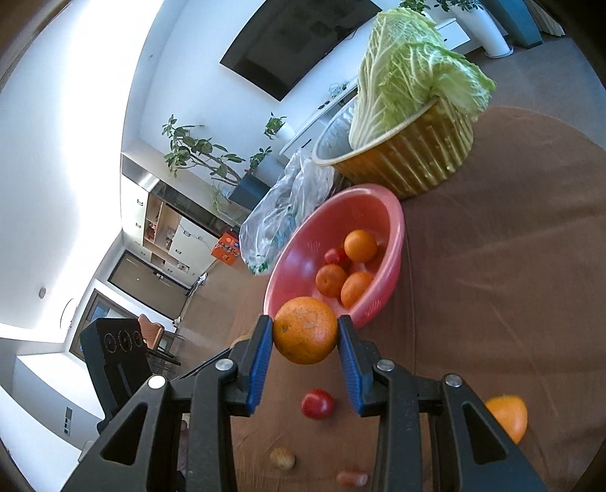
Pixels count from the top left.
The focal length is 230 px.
> How far off is the bowl @ (379, 197) from whoever took this picture?
21.6 cm
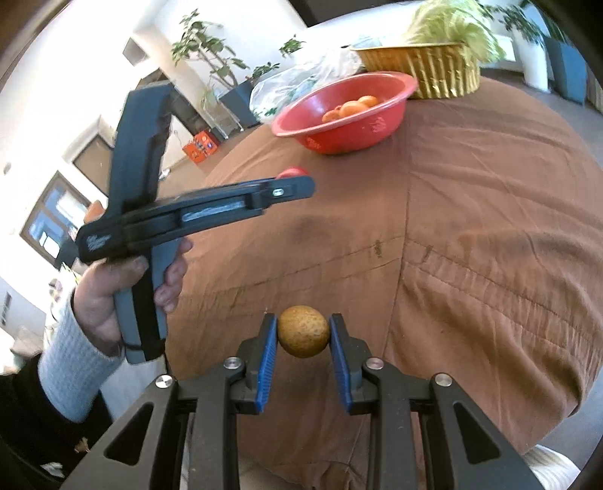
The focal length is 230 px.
> How far off is the brown fruit @ (303, 331) from whoever took this picture?
11.3 cm
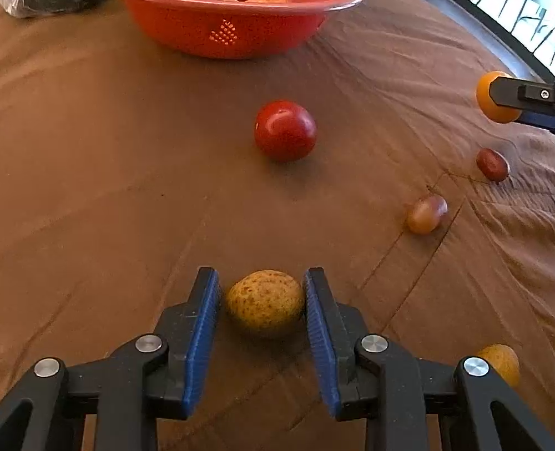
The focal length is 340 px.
> How far off is the speckled yellow-brown fruit @ (264, 304) from whoever took this picture?
11.1 cm
